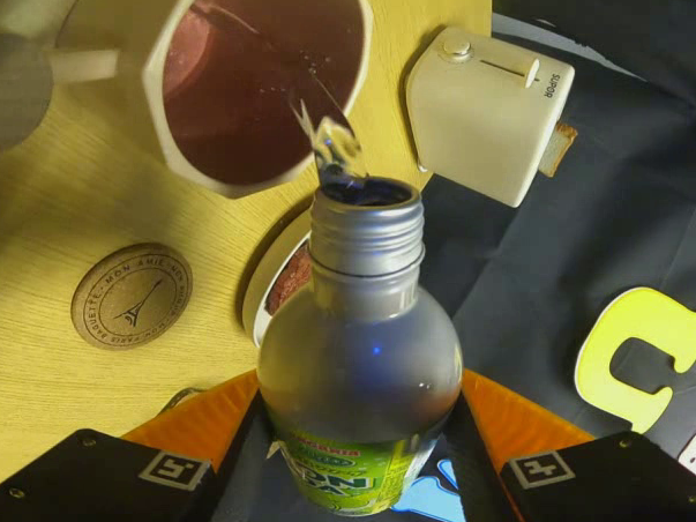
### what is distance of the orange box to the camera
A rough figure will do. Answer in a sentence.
I don't see the orange box anywhere in the frame.

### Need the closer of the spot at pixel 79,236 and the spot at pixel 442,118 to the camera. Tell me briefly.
Looks like the spot at pixel 79,236.

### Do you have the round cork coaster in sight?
Yes.

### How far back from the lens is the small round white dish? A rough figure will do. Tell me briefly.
34 centimeters, roughly.

